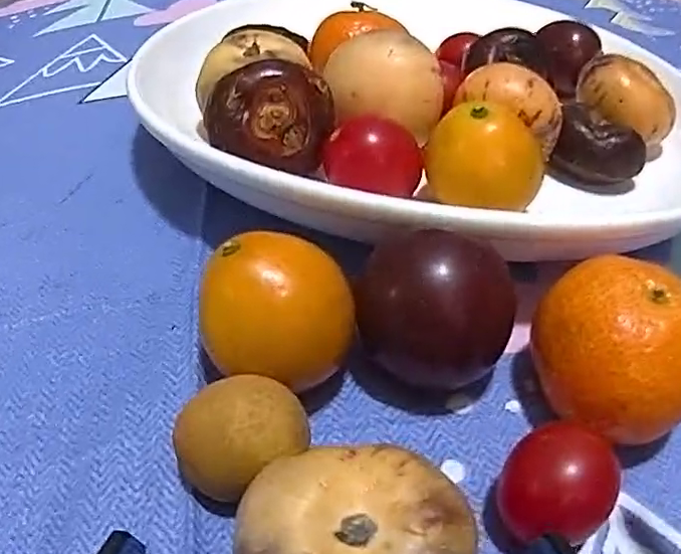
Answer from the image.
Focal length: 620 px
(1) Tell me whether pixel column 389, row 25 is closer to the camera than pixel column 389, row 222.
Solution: no
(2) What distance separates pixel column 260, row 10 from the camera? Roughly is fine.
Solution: 31 centimeters
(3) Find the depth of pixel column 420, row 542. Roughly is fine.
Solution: 10 centimeters
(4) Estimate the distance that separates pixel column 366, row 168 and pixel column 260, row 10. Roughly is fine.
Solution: 17 centimeters
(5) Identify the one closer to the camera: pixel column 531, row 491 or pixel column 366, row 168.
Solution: pixel column 531, row 491
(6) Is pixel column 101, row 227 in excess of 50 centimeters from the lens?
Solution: no
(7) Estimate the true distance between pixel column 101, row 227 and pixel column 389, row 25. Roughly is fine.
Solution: 14 centimeters
